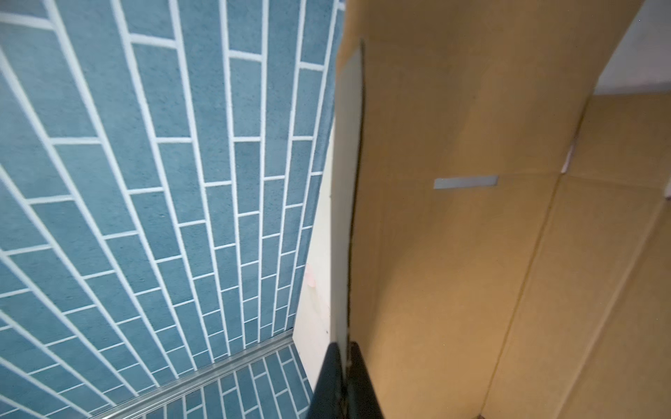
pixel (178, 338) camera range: 51.4cm
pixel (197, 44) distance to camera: 23.9cm
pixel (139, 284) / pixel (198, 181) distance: 20.2cm
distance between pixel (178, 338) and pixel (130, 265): 24.3cm
